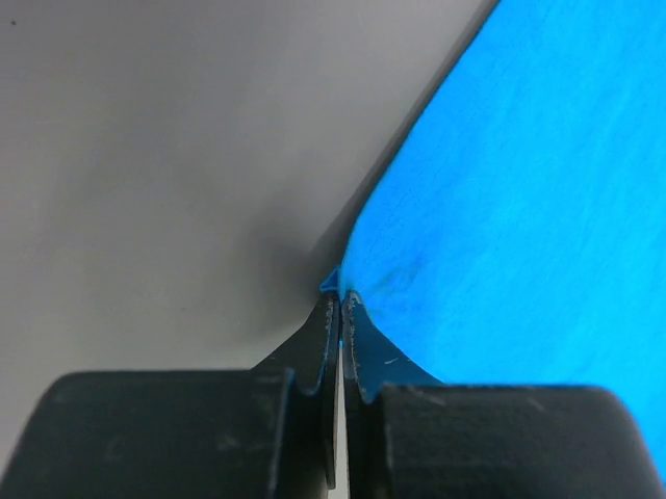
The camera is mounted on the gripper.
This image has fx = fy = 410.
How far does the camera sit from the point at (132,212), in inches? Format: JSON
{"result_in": 4.6}

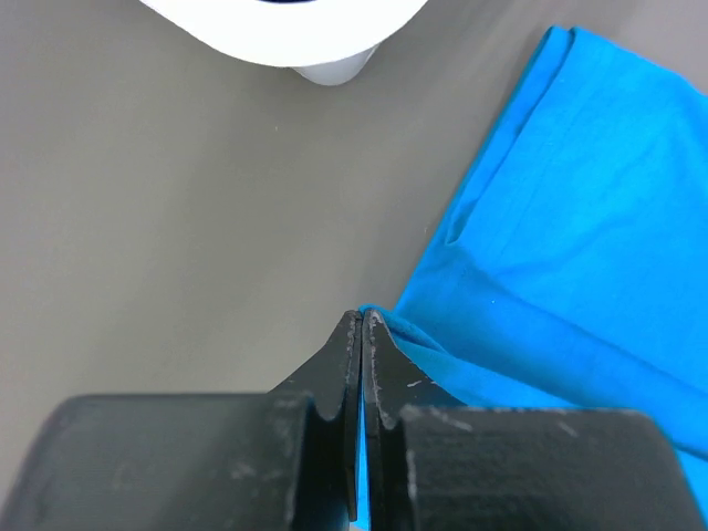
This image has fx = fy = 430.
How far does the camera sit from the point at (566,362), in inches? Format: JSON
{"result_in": 7.4}

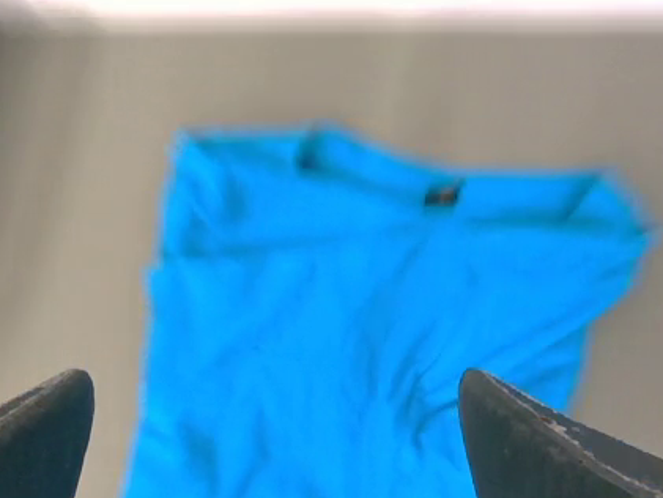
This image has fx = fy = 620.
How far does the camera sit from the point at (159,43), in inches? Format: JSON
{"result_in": 16.0}

